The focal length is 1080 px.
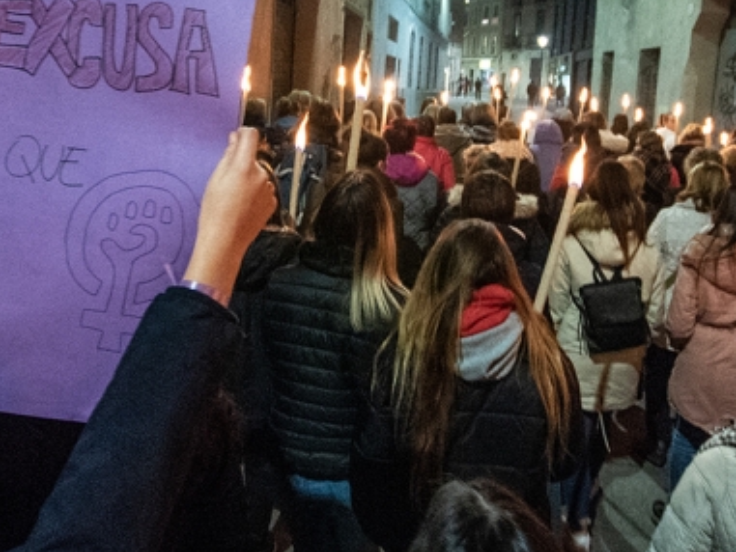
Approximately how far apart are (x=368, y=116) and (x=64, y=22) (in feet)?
21.3

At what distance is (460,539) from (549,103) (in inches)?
641

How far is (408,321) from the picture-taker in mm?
3333

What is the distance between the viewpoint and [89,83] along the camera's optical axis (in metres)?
1.72

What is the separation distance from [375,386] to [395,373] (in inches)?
3.1

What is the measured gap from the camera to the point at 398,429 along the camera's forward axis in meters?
3.28

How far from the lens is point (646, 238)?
5289mm

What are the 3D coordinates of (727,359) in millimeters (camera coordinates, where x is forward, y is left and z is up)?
(4460, -1465, -343)

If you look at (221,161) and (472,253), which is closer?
(221,161)

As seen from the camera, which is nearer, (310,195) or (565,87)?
(310,195)

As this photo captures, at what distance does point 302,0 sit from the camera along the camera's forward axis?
17824 millimetres

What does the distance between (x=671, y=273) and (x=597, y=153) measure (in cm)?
257

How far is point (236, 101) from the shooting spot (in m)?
1.67

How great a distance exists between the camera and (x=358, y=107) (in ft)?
11.2

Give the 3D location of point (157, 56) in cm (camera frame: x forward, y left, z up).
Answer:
(169, 33, 34)

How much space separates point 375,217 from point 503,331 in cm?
63

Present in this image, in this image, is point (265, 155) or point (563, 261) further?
point (265, 155)

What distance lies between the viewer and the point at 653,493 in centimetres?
578

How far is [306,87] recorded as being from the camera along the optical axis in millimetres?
17509

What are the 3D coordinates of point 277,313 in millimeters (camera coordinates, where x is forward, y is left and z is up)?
(3585, 302, -125)

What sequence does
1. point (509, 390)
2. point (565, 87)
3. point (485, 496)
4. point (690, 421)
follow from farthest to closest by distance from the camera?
point (565, 87) → point (690, 421) → point (509, 390) → point (485, 496)

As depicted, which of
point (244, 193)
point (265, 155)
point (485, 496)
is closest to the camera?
point (244, 193)

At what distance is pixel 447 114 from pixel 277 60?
597 centimetres
